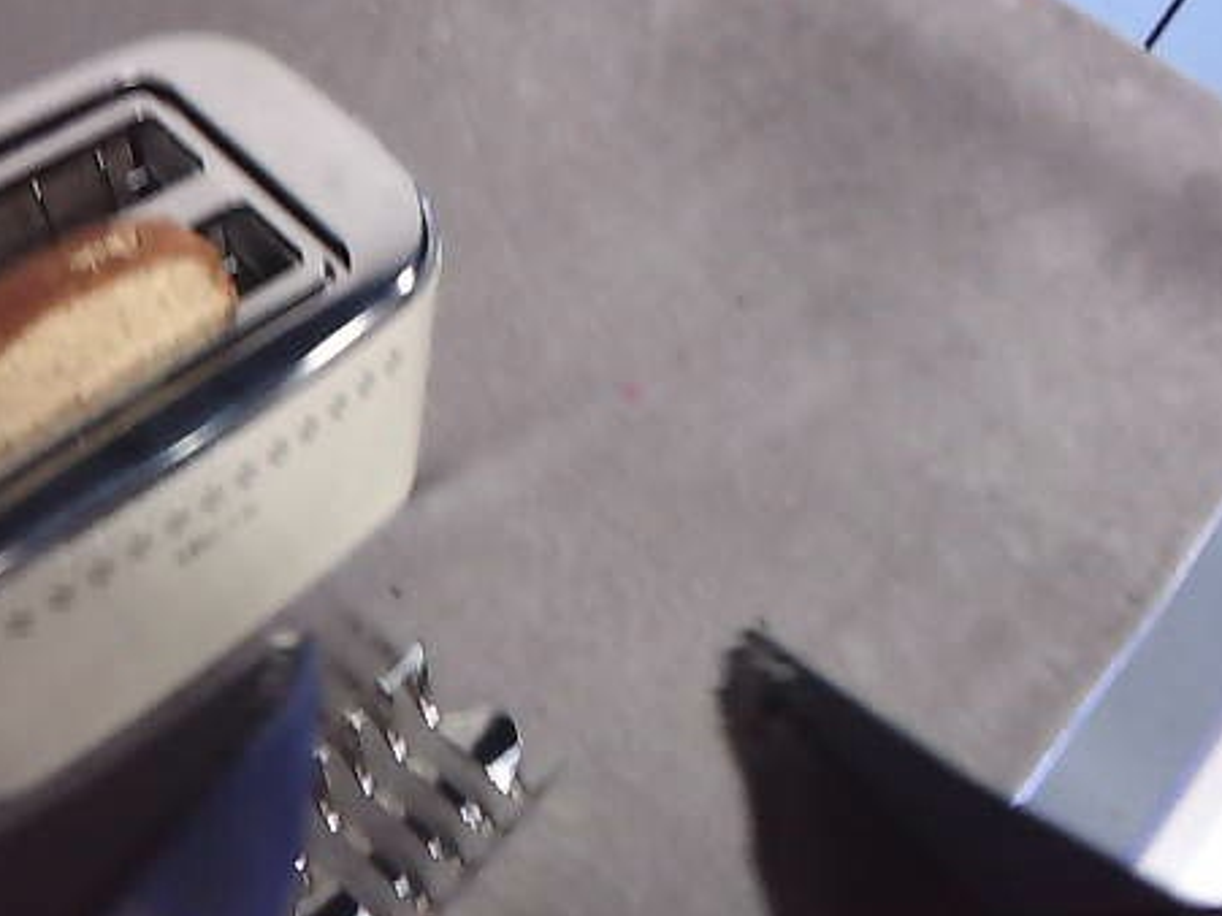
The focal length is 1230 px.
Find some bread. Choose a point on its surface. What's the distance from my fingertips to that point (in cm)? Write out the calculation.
Where the fingertips would meet: pixel (523, 675), depth ~ 13.3 cm
Bread: pixel (44, 345), depth ~ 34.9 cm
Ahead = object depth - fingertip depth = 34.9 - 13.3 = 21.6 cm
Right of the fingertips ~ -13.6 cm
Down from the fingertips ~ -5.0 cm
Straight-line distance = sqrt(ahead**2 + right**2 + down**2) = sqrt(21.6**2 + (-13.6)**2 + (-5.0)**2) = 26.0 cm
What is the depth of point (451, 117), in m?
0.71
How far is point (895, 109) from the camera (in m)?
0.76
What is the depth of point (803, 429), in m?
0.62
